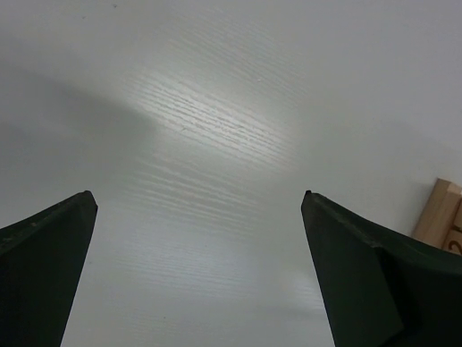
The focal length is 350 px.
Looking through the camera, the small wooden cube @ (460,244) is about 361 millimetres away.
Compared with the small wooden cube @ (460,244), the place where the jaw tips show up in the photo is higher.
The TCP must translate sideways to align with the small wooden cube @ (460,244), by 266 millimetres to the right.
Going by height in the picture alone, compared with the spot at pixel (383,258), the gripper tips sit higher.
